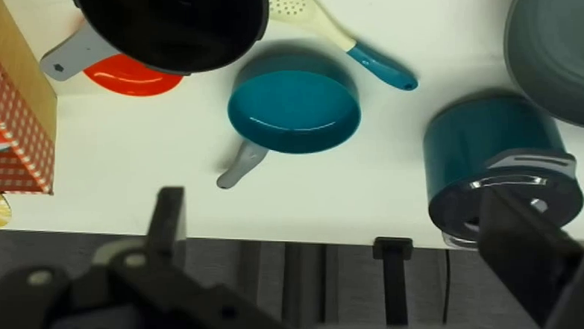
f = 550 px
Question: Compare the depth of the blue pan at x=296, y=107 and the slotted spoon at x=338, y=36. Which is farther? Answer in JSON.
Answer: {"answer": "blue pan"}

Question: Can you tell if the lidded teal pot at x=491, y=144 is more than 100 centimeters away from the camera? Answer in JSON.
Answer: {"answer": false}

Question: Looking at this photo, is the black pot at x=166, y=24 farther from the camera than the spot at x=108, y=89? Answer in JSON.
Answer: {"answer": false}

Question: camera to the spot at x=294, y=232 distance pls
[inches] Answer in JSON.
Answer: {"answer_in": 29.3}

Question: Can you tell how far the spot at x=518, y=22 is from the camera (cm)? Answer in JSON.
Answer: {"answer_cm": 40.2}

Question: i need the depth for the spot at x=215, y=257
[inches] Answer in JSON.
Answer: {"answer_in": 47.2}

